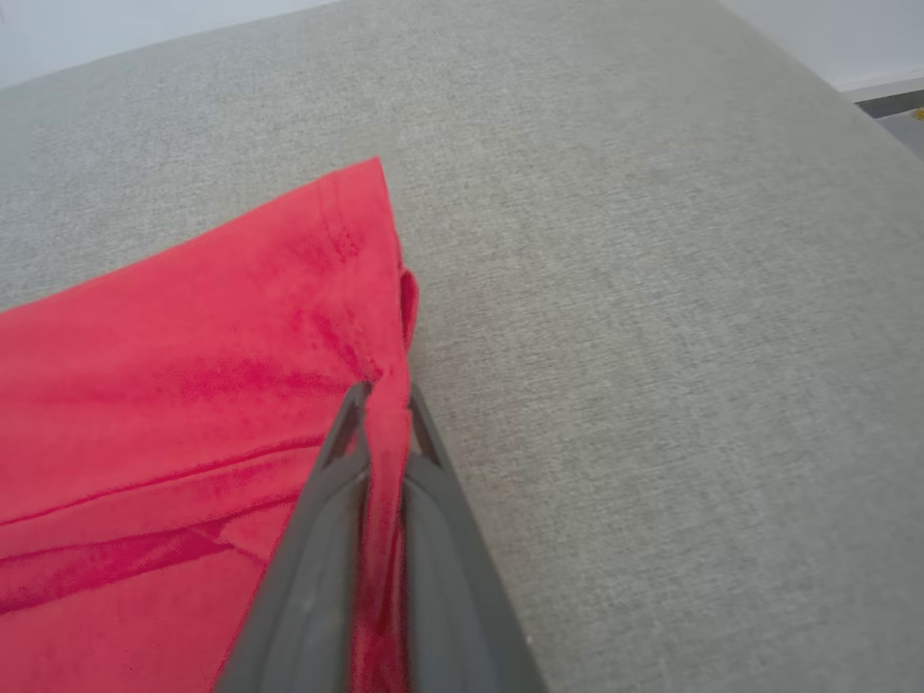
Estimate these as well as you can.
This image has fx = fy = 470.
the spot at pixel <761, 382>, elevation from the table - 0.0 cm
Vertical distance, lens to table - 12.1 cm
